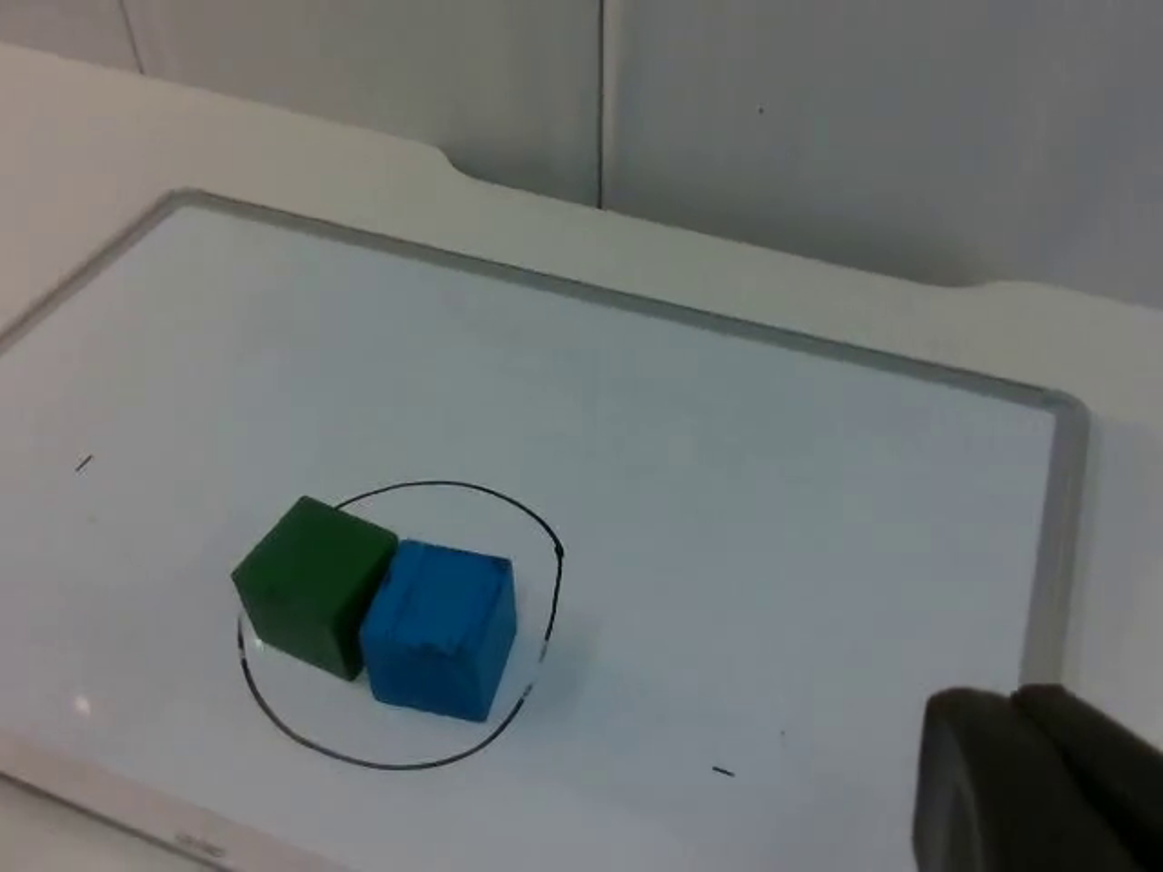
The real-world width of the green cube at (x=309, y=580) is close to 5.4 centimeters.
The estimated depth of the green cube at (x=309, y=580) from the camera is 44.7 centimeters.
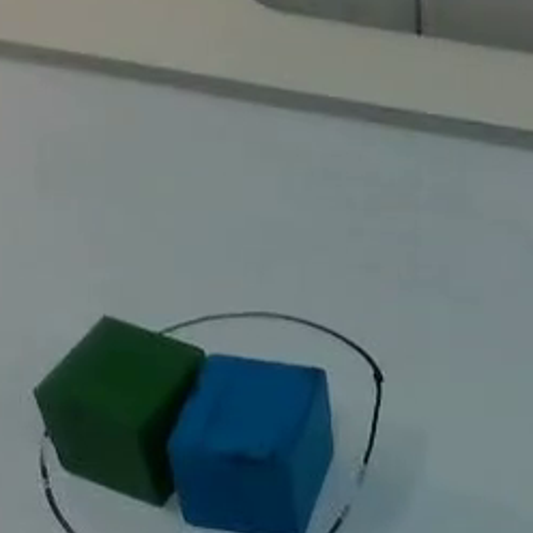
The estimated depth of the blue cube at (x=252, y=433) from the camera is 47.9 centimeters.
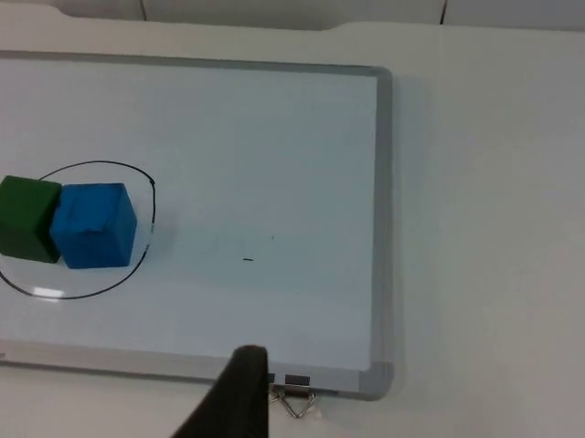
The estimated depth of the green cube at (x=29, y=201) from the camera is 44.2 centimeters.
